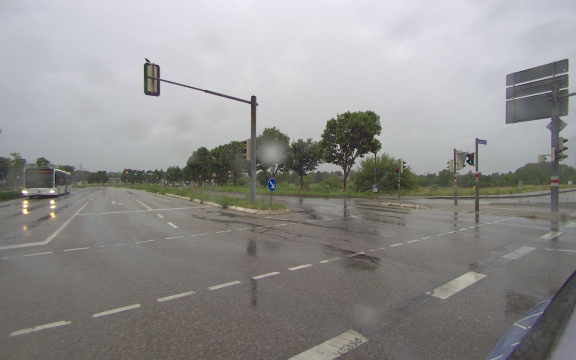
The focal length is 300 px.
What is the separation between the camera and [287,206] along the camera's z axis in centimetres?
1621

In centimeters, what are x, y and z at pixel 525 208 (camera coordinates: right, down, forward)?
(1166, 151, 1442)

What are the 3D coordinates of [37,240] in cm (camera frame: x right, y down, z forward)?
(-621, 156, 749)

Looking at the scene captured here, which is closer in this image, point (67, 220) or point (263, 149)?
point (67, 220)

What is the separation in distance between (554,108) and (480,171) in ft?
14.9

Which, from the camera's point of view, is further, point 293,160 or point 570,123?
point 293,160

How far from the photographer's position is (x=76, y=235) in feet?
26.7

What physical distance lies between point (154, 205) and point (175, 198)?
265 inches

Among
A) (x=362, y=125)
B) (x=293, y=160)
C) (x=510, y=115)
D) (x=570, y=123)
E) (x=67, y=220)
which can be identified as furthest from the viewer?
(x=293, y=160)

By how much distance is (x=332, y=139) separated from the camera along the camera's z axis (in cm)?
3471

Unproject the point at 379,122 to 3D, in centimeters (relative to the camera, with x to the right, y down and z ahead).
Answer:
(1085, -586, 3380)

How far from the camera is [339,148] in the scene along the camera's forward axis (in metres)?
35.4

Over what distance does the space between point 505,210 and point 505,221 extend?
4.16 m

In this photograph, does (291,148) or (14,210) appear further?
(291,148)

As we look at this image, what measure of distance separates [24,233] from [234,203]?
28.2ft

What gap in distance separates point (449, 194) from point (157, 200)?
87.5ft

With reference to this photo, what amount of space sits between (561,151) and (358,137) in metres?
21.2

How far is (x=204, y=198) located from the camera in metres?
20.1

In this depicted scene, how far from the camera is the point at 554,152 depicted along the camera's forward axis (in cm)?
1398

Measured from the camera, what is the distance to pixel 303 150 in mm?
42165

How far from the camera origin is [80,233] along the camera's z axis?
852 cm

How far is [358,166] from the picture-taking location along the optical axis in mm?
41749

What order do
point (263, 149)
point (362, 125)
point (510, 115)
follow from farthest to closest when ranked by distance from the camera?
point (263, 149)
point (362, 125)
point (510, 115)
